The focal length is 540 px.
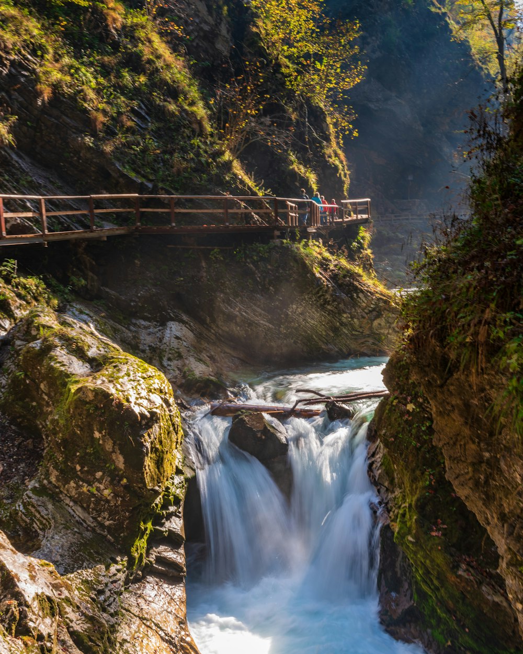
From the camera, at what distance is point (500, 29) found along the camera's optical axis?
1773 centimetres

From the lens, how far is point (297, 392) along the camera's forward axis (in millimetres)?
13023

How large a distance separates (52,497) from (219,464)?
11.2 ft

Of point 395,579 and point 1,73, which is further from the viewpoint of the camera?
point 1,73

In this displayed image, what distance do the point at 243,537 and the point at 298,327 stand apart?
7.81 meters

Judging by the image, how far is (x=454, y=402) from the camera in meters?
6.20

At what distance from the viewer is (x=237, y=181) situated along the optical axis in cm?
1811

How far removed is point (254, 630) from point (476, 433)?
4733 millimetres

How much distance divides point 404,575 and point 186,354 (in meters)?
7.59

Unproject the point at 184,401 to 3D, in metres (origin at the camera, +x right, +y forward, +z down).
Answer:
(-1.74, 12.27, 1.67)

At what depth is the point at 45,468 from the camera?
7832 millimetres

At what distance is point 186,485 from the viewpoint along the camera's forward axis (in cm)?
923

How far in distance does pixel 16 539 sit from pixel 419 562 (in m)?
5.37

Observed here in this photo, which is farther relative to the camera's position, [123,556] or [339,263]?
[339,263]

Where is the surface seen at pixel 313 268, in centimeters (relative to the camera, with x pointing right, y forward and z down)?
(165, 1745, -187)

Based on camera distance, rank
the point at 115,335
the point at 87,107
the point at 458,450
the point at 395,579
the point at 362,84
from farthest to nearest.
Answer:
1. the point at 362,84
2. the point at 87,107
3. the point at 115,335
4. the point at 395,579
5. the point at 458,450

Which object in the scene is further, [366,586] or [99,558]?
[366,586]

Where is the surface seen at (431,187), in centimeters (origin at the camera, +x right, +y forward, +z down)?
(1377, 4397, -1131)

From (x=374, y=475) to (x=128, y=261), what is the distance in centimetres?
923

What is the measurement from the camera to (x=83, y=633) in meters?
6.27

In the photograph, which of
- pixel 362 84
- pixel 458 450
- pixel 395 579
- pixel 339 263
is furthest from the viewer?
pixel 362 84

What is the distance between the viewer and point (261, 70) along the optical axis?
2247cm

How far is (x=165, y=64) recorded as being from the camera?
1920 centimetres
